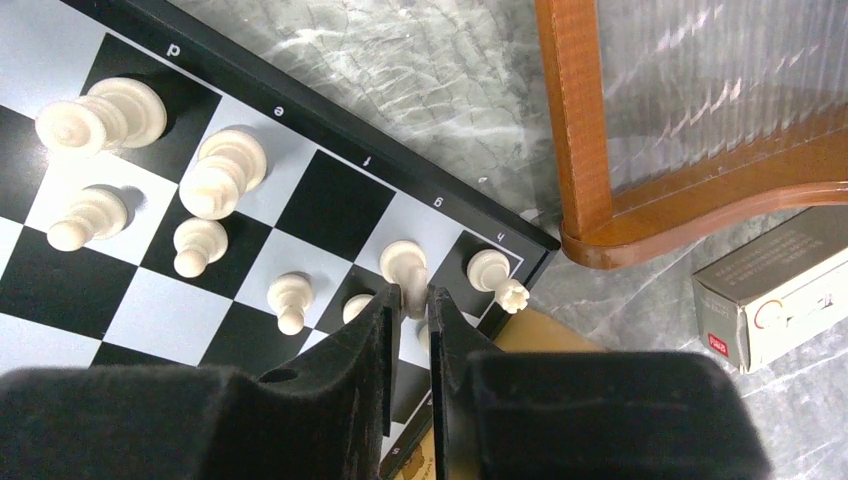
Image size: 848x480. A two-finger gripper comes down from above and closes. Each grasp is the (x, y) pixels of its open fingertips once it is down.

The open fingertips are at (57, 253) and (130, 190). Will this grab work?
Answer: Yes

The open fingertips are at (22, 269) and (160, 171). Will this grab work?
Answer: No

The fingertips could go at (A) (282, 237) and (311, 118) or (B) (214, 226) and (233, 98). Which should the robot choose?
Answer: B

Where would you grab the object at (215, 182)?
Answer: [[181, 148], [278, 183]]

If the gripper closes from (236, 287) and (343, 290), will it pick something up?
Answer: Yes

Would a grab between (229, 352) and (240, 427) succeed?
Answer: No

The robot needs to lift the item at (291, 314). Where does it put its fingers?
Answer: [[241, 303], [337, 294]]

